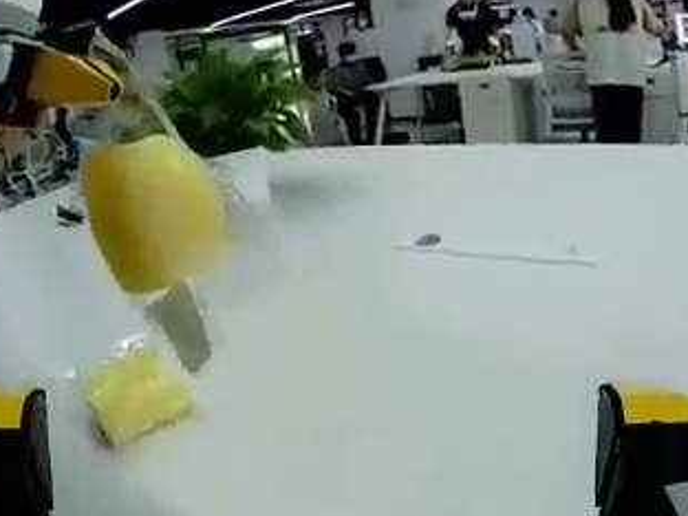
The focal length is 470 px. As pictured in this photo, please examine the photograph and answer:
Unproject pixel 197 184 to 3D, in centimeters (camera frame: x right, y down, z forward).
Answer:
(-6.8, -3.3, 20.6)

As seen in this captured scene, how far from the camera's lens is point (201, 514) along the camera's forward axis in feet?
0.96

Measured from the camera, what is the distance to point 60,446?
0.36 meters

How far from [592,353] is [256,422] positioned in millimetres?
312

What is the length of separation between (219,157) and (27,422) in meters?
0.84

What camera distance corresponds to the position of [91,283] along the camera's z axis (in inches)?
28.92

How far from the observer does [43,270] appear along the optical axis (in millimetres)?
824

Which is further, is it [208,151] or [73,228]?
[73,228]

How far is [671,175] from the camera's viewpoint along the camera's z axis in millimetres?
795

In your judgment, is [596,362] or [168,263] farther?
[596,362]

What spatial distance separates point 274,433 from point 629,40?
2.69 meters

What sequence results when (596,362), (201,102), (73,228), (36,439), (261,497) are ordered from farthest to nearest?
(73,228) > (201,102) > (596,362) > (261,497) > (36,439)

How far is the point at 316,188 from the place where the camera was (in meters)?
1.12

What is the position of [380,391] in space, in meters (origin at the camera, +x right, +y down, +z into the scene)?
(0.033, 0.121, 0.409)

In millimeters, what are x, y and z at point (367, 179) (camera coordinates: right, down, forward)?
(57, -189, 1118)

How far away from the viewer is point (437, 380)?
410mm

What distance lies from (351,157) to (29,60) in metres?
1.22

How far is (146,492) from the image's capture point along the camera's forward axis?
31.2cm

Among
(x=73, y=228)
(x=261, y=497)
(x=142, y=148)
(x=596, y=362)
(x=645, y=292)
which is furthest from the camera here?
(x=73, y=228)

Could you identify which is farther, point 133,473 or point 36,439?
point 133,473

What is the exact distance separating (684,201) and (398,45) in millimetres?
5004

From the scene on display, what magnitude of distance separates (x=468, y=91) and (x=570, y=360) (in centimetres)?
308.7

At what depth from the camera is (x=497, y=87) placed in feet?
9.75
